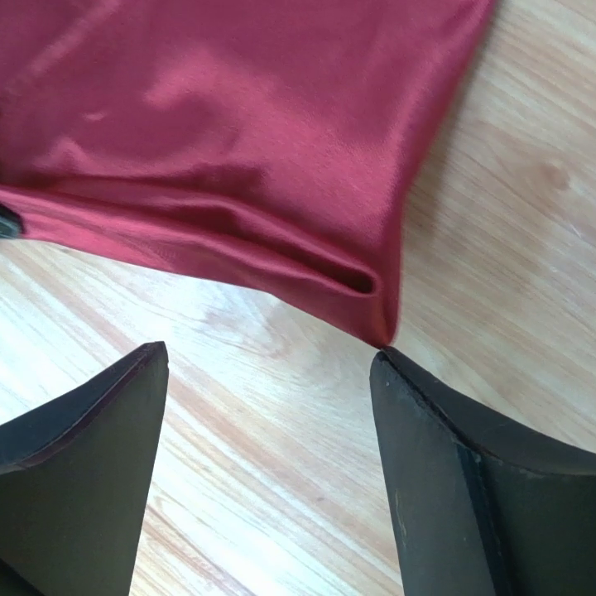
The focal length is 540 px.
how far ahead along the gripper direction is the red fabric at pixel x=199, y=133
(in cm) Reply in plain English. Along where the gripper points, the separation between its tips and the red fabric is 7.7 cm.
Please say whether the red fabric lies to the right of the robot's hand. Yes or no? No.
